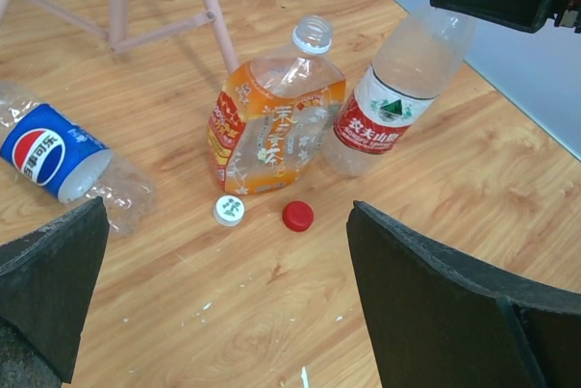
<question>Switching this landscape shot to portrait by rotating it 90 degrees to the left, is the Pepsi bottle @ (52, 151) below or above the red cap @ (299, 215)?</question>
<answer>below</answer>
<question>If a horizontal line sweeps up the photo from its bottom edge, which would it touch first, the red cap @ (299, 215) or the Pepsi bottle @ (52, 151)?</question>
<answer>the red cap</answer>
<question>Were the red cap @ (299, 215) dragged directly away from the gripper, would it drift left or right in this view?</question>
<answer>right</answer>
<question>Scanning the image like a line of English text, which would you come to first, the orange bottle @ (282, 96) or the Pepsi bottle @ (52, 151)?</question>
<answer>the Pepsi bottle</answer>
